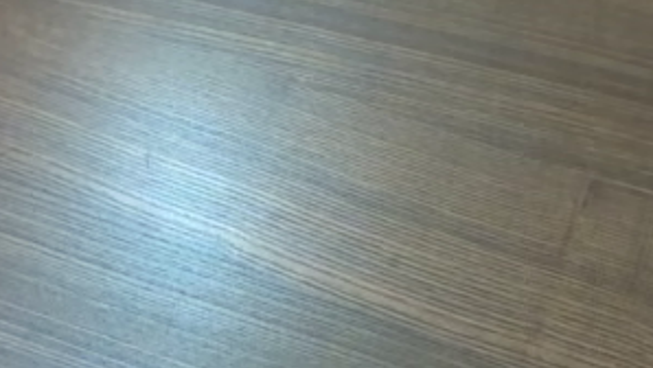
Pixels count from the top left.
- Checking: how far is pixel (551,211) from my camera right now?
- ~13.9 in
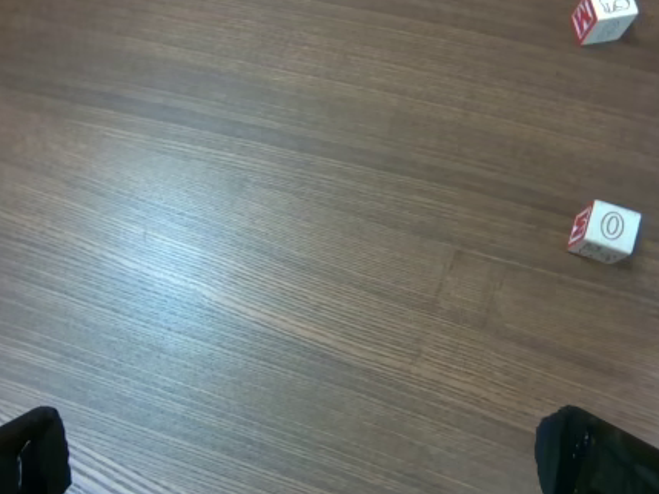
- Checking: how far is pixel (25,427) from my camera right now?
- ~3.2 in
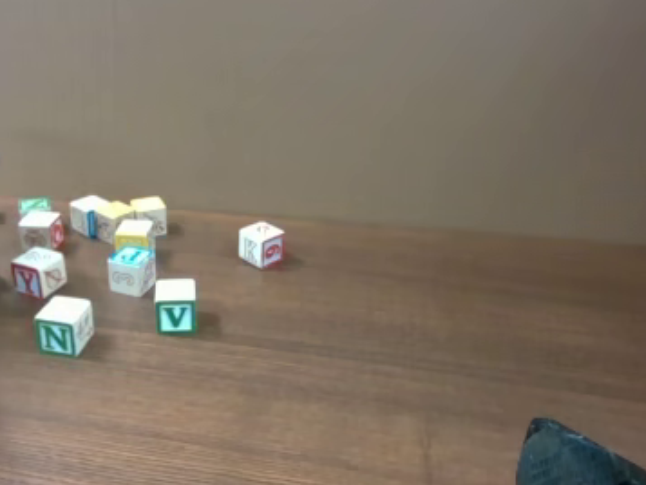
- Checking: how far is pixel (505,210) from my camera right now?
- ~25.0 in
